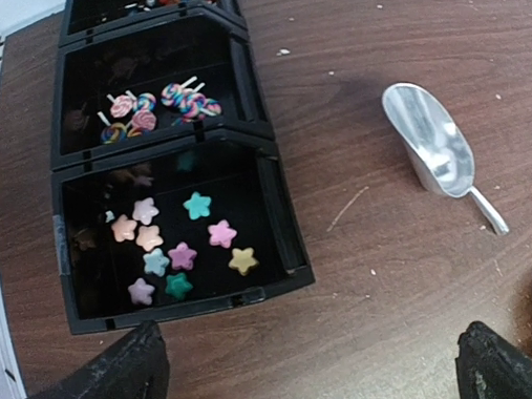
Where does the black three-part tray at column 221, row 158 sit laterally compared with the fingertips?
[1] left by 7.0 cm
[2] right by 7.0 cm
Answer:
1
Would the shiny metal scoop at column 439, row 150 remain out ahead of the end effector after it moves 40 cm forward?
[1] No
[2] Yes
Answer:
1
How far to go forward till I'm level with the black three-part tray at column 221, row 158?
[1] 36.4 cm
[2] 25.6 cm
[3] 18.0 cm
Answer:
3
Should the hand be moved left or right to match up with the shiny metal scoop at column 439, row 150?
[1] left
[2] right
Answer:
2
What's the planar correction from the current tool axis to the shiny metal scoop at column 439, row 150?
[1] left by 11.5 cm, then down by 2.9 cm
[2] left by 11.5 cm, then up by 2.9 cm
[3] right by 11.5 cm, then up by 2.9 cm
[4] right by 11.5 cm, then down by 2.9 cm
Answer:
4
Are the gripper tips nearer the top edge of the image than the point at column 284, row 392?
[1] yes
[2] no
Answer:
1
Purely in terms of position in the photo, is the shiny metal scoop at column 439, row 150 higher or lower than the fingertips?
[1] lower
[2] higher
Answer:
2
